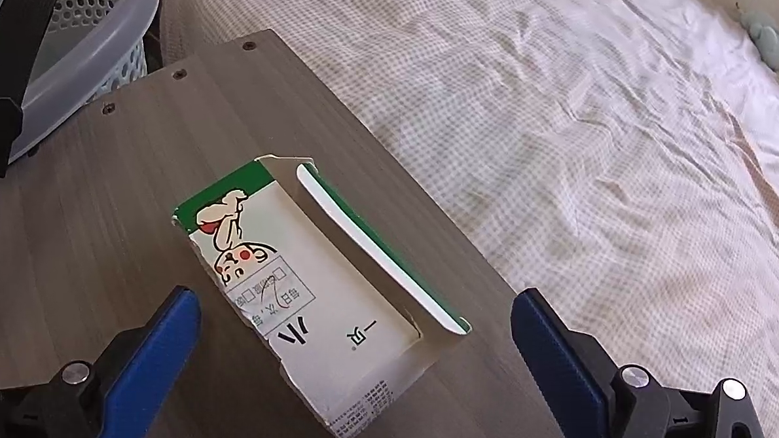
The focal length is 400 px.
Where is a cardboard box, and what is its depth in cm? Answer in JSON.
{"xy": [350, 325], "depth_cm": 10.6}
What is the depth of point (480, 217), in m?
0.280
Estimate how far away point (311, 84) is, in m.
0.198
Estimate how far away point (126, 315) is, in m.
0.123
